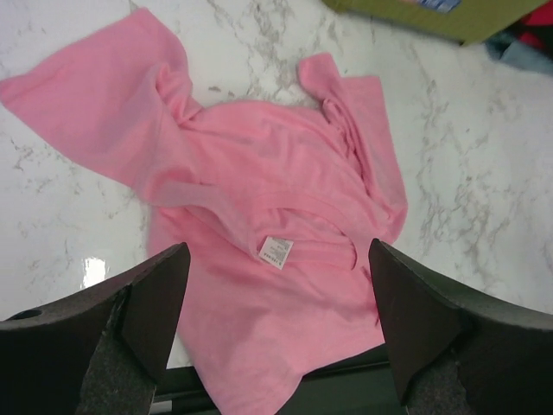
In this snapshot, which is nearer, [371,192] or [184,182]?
[184,182]

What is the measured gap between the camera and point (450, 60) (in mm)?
567

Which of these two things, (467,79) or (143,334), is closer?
(143,334)

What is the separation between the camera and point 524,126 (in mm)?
607

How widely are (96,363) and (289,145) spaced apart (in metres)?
0.344

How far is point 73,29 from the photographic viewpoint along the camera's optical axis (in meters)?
0.358

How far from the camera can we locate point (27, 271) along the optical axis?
1.003ft

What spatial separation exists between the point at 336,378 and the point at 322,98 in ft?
1.131

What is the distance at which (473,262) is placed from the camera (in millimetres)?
502

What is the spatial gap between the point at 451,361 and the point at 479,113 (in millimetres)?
605

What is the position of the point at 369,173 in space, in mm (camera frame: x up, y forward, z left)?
(45, 427, -111)

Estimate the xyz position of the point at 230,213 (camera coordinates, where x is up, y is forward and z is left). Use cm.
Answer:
(-0.5, 31.5, 4.7)

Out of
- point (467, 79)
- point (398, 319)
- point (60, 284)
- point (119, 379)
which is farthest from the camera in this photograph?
point (467, 79)

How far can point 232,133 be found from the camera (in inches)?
14.78

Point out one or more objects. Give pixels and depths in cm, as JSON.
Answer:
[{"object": "pink shirt", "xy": [276, 258], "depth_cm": 38.0}]

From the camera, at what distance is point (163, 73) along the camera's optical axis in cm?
35.5

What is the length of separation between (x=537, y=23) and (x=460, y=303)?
65.9cm

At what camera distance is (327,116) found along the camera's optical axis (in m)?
0.435
